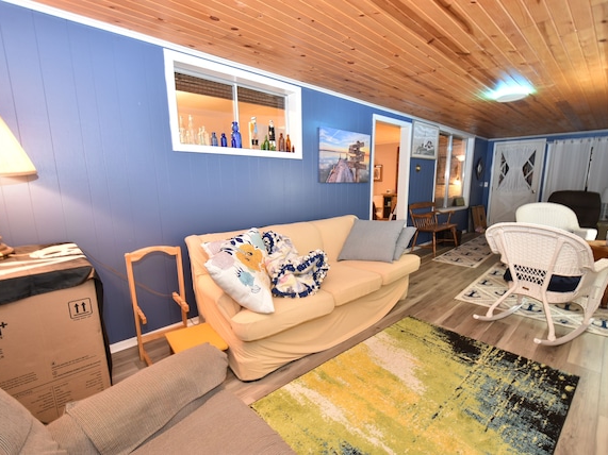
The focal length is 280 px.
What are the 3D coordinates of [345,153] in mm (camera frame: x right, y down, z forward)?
(537, -941, 3569)

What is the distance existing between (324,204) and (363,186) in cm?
81

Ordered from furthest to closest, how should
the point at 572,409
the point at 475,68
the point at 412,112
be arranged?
1. the point at 412,112
2. the point at 475,68
3. the point at 572,409

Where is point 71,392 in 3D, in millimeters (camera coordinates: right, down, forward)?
(-1242, 890, 1580)

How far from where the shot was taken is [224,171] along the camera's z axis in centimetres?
258

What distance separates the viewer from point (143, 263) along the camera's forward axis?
2.28 meters

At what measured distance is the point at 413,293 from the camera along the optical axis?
3143 millimetres

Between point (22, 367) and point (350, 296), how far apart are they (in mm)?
1888

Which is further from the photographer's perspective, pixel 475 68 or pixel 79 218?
pixel 475 68

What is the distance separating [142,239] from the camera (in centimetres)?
224

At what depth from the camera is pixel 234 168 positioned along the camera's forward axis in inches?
104

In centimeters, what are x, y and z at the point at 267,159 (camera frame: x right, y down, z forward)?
(-35, -68, 286)

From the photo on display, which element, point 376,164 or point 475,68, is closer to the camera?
point 475,68

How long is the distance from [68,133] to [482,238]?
662cm

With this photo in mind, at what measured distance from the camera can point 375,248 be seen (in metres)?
2.81

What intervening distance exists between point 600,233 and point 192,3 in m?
6.56

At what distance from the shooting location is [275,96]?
9.90 ft

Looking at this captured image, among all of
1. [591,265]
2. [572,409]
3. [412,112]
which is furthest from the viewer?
[412,112]

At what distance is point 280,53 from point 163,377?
2.33m

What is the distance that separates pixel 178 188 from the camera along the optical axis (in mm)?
2352

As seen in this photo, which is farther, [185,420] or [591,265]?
[591,265]

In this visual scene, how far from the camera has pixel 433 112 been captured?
4.14 m

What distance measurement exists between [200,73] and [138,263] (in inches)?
66.5
